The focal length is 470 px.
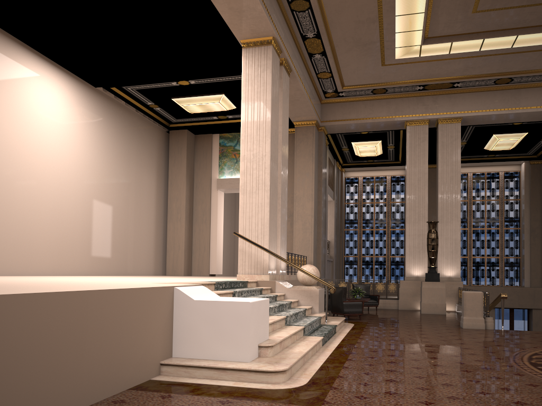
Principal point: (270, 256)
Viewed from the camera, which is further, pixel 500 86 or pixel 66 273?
pixel 500 86

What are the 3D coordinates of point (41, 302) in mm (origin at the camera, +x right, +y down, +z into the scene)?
(-1659, 330, 3365)

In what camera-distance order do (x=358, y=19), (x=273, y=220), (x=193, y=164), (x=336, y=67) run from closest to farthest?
1. (x=273, y=220)
2. (x=358, y=19)
3. (x=336, y=67)
4. (x=193, y=164)

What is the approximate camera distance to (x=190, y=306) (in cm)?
533

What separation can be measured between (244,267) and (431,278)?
6576 millimetres

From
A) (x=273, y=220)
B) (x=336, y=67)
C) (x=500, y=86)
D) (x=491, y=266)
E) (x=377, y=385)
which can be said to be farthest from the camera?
(x=491, y=266)

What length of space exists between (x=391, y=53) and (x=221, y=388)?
456 inches

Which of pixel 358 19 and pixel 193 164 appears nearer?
pixel 358 19

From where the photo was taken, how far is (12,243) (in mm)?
10490

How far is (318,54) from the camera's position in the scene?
42.5 feet

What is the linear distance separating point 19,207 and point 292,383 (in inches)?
343

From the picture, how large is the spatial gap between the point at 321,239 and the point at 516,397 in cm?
1215

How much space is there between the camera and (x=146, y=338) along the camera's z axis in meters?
4.80

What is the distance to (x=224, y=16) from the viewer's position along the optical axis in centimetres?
948

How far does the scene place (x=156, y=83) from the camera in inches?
526

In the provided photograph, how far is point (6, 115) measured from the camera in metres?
10.3

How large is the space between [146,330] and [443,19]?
10.9 meters

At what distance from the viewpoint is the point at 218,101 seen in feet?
46.6

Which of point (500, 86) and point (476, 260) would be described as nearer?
point (500, 86)

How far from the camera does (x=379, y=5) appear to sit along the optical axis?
35.0 ft

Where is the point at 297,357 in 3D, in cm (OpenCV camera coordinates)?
(31, 119, 547)

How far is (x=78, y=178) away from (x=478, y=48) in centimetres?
1138

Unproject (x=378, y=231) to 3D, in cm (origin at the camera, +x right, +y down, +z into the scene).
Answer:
(531, -125, 2308)
